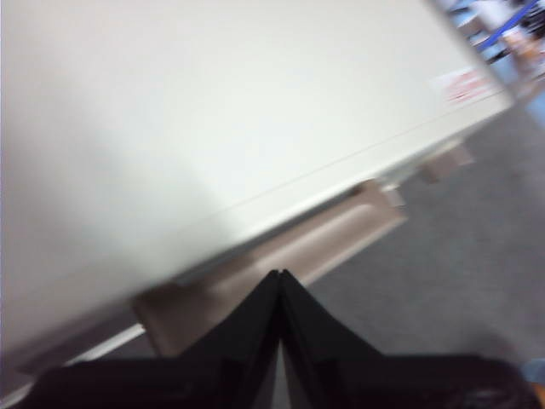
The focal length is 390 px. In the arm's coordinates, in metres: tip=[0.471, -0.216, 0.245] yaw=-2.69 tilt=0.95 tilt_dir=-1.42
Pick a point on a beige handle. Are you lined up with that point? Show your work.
Beige handle: pixel (281, 256)
Going straight down, the gripper lands at: (262, 312)
Error right in the picture: about 0.014 m
Error up in the picture: about 0.030 m
Picture right, in the arm's axes = (cos(yaw), sin(yaw)) = (cos(-2.69), sin(-2.69)) = (-0.900, -0.436)
Picture up, in the arm's axes = (-sin(yaw), cos(yaw)) = (0.436, -0.900)
Move = error right * picture right + error up * picture up = 0.014 * (-0.900, -0.436) + 0.030 * (0.436, -0.900) = (0.000, -0.033) m
New position = tip + move = (0.471, -0.216) + (0.000, -0.033) = (0.471, -0.249) m
Distance to move = sqrt(0.000^2 + (-0.033)^2) = 0.033 m
Lined up (within 0.02 m)? 0.033 >= 0.02, so no
